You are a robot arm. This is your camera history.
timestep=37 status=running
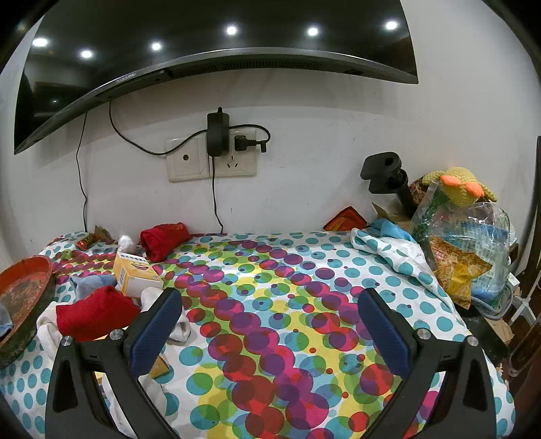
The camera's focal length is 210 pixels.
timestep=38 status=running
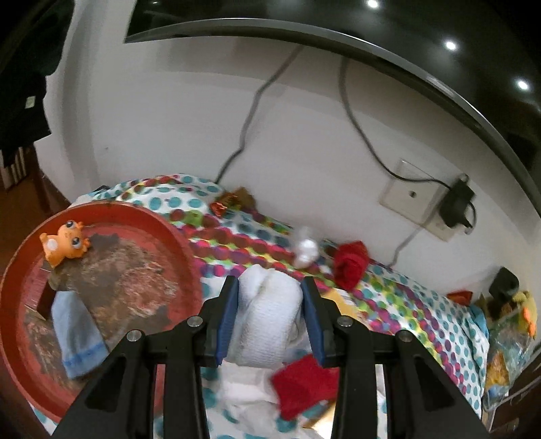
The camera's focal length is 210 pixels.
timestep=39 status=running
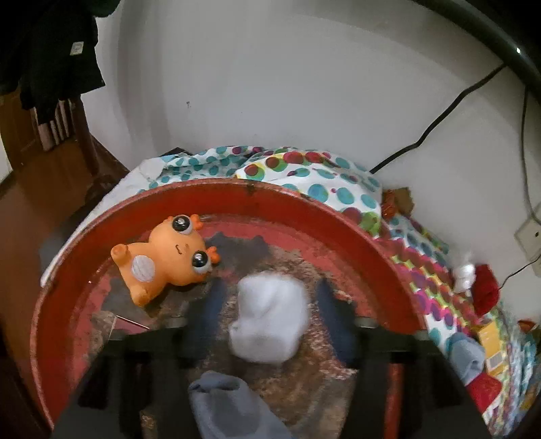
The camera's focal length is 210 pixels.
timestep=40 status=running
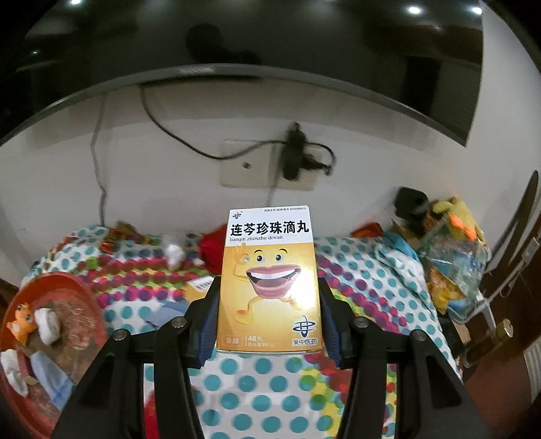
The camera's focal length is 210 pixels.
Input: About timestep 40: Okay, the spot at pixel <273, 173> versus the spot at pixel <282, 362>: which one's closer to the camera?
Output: The spot at pixel <282, 362>.
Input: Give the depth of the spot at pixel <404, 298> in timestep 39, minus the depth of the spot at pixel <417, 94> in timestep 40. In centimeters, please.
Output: -3.9 cm.
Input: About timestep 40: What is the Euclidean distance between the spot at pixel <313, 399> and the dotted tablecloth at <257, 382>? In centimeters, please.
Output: About 8.0 cm.
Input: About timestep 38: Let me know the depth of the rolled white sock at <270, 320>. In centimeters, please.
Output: About 9.4 cm.
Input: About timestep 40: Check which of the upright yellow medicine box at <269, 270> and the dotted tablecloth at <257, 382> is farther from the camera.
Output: The dotted tablecloth.
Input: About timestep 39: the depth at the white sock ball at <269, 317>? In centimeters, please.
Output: About 11.8 cm.
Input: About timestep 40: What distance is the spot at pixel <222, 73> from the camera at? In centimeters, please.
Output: About 16.8 cm.
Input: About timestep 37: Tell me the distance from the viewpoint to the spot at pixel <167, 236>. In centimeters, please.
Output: About 32.5 cm.
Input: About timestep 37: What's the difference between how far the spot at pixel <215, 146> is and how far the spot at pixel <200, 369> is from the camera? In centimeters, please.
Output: About 14.5 cm.
